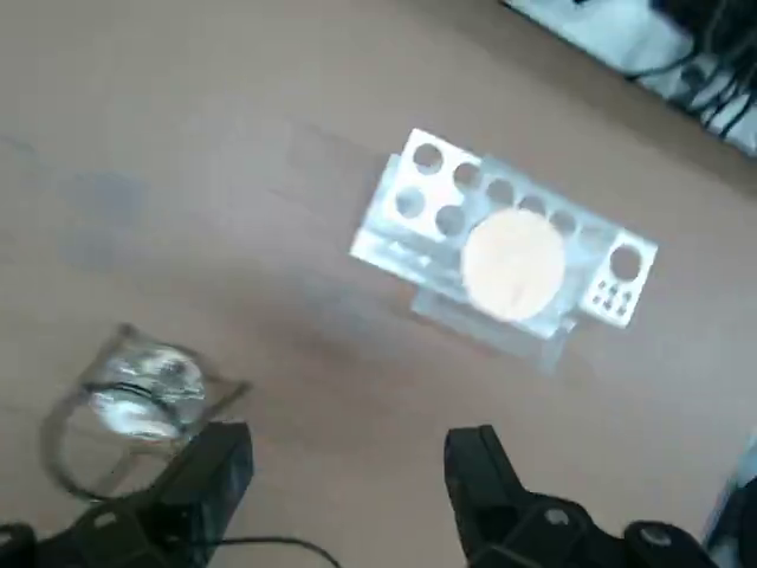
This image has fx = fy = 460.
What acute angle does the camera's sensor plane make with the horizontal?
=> 10 degrees.
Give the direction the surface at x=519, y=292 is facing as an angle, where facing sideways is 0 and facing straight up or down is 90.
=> 89 degrees.
